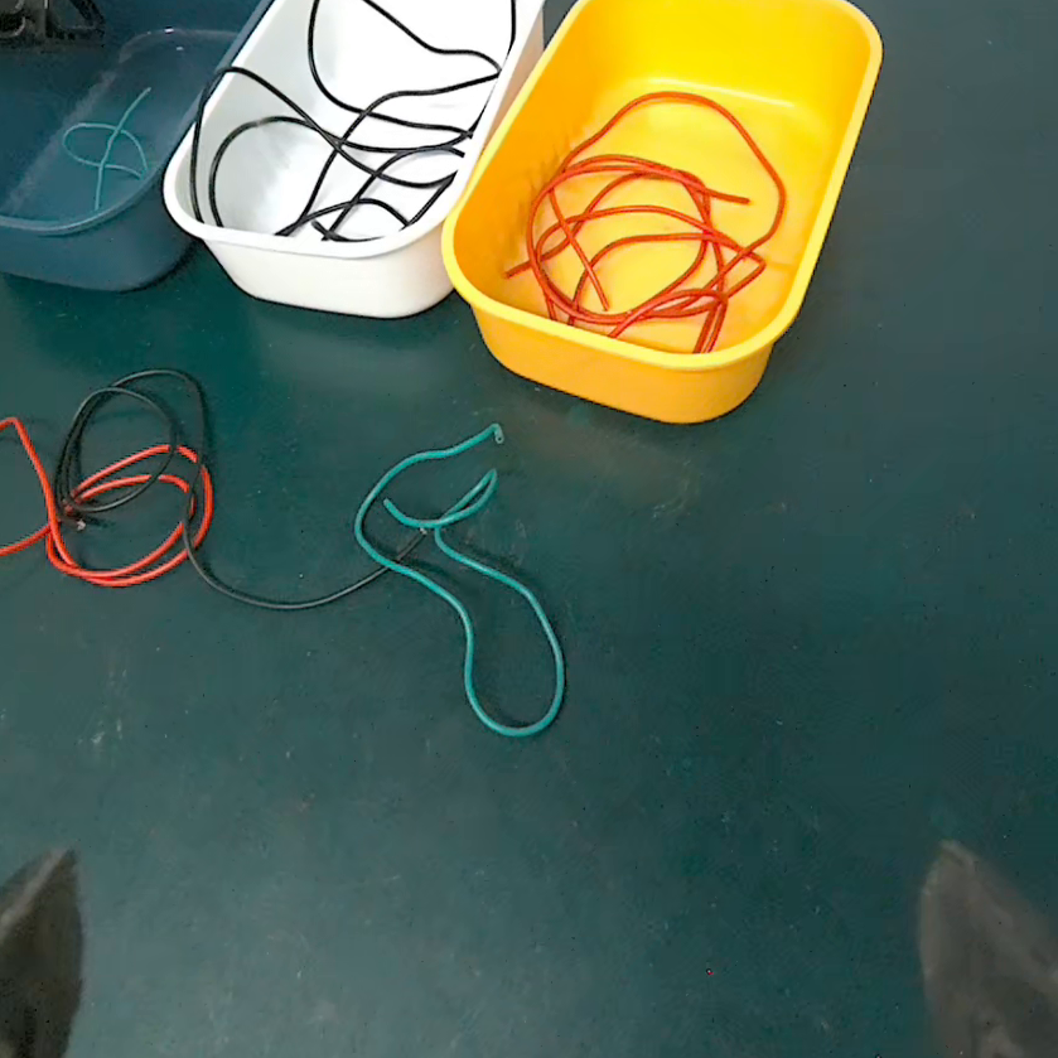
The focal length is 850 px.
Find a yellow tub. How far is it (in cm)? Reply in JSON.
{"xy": [766, 46], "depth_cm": 47.5}
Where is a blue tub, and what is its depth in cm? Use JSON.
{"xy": [68, 225], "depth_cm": 42.6}
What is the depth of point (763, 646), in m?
0.343
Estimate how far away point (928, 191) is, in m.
0.454
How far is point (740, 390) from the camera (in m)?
0.372
